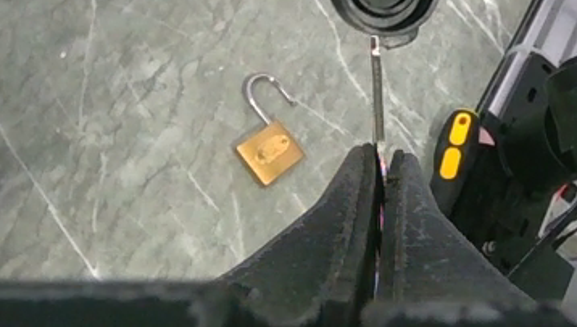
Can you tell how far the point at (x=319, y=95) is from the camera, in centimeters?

50.0 cm

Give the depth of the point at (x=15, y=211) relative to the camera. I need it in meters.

0.414 m

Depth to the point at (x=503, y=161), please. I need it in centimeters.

51.4 cm

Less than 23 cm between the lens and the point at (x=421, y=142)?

No

